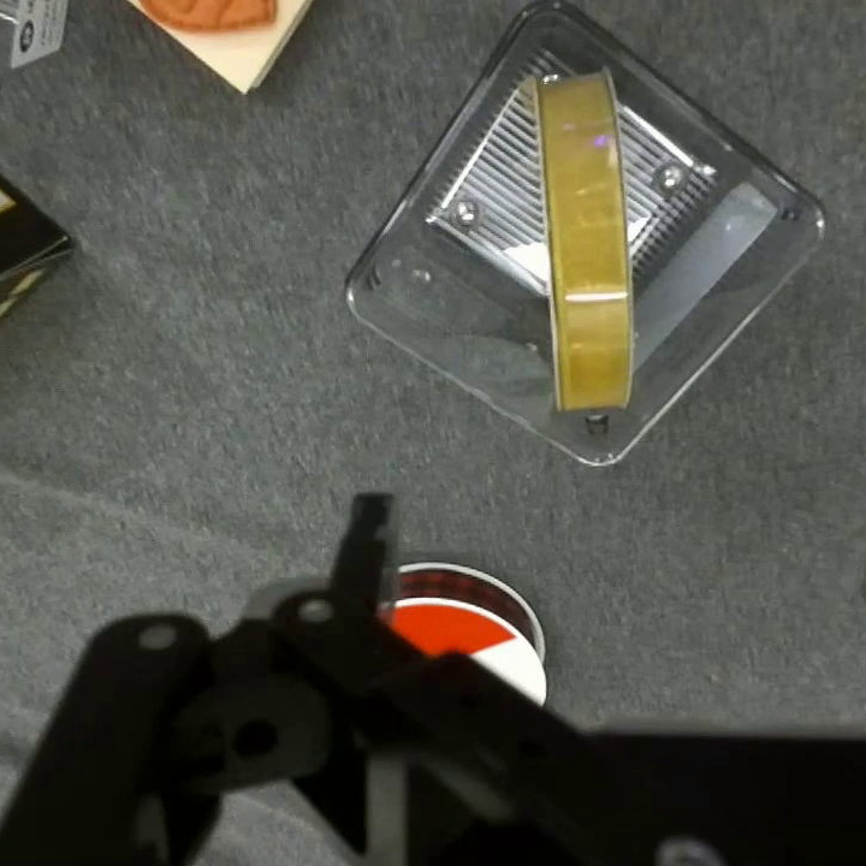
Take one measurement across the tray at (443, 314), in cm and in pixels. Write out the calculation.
Actual span ≈ 13.2 cm
Edges: (467, 390), (691, 101)
Span in pixels = sqrt((691 - 467)^2 + (390 - 101)^2) = 366 px
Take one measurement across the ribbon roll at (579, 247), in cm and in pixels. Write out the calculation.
Actual span ≈ 1.9 cm
Edges: (547, 249), (628, 244)
Span in pixels = sqrt((628 - 547)^2 + (249 - 244)^2) = 81 px
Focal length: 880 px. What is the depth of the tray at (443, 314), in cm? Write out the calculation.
Distance = focal length * actual span / span in pixels = 880 * 13.2 / 366 = 31.7 cm
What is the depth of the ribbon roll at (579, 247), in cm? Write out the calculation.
Distance = focal length * actual span / span in pixels = 880 * 1.9 / 81 = 20.6 cm
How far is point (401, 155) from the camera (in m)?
0.312
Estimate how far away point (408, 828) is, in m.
0.099
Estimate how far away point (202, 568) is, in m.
0.412
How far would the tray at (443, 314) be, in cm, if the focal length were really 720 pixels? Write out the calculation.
Distance = focal length * actual span / span in pixels = 720 * 13.2 / 366 = 26.0 cm
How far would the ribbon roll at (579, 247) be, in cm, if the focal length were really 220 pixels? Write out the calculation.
Distance = focal length * actual span / span in pixels = 220 * 1.9 / 81 = 5.2 cm
